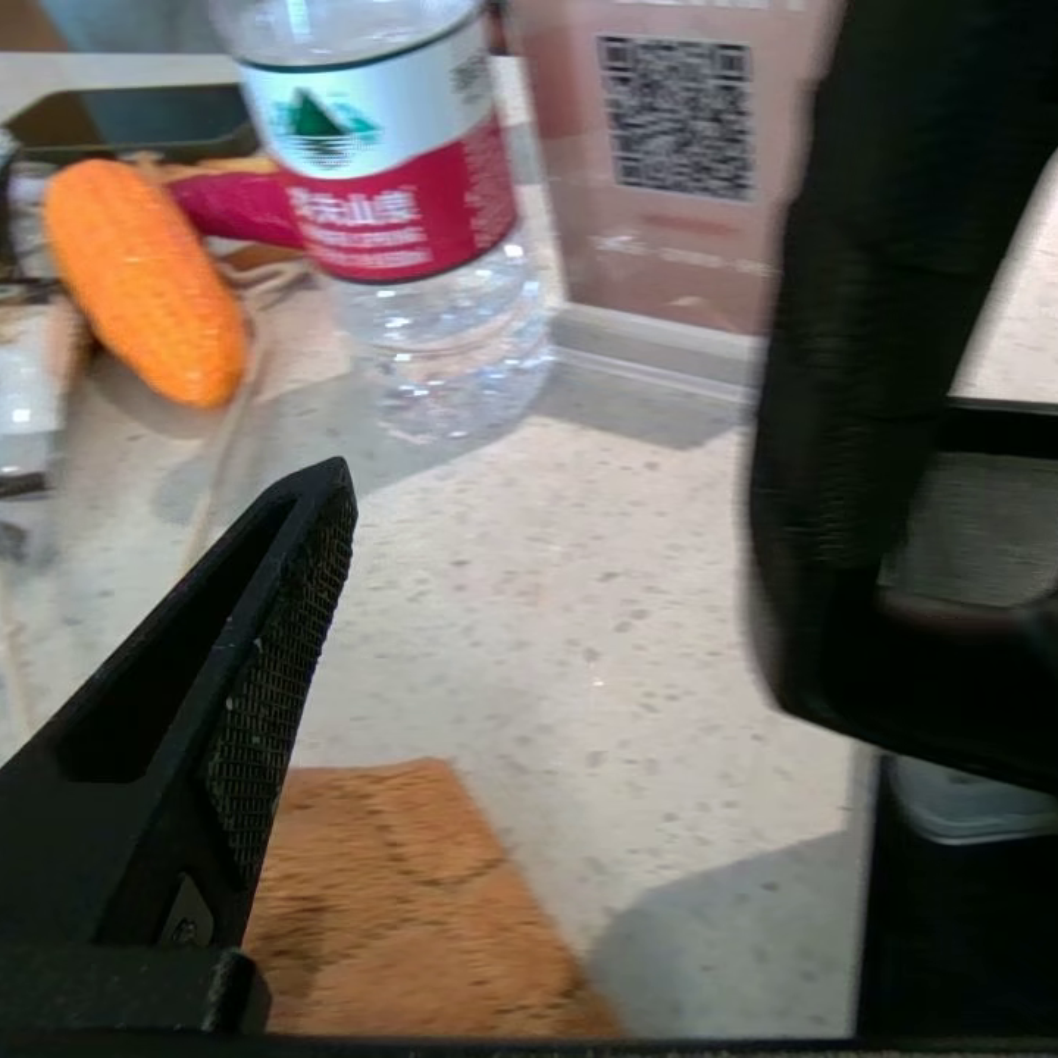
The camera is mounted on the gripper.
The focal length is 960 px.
Looking at the orange toy corn, how wide is it (centimeters)?
4.5 cm
Tell me the distance from the viewpoint to the orange toy corn. [centimeters]
32.3 cm
